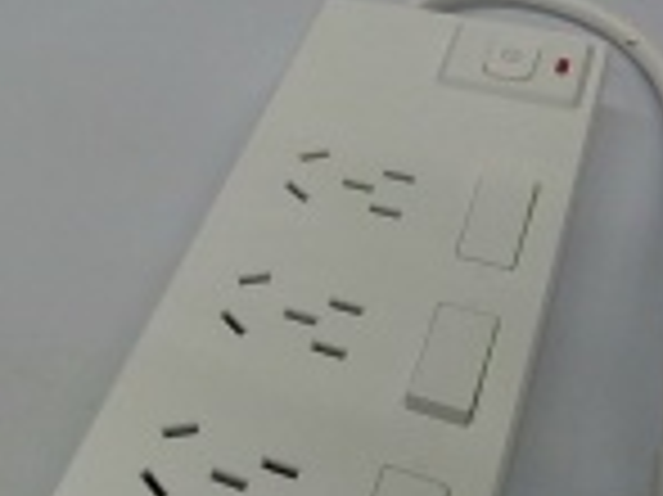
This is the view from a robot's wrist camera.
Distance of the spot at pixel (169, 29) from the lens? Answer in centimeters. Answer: The spot at pixel (169, 29) sits about 34.2 centimeters away.
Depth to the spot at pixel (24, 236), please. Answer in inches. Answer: The spot at pixel (24, 236) sits about 11.1 inches away.
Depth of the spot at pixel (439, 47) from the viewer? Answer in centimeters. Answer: Maybe 29.6 centimeters.
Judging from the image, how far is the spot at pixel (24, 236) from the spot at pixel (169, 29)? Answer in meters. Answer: That's roughly 0.102 meters.
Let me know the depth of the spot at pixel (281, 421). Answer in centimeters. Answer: Close to 21.8 centimeters.
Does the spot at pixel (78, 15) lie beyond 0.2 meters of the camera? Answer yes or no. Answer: yes
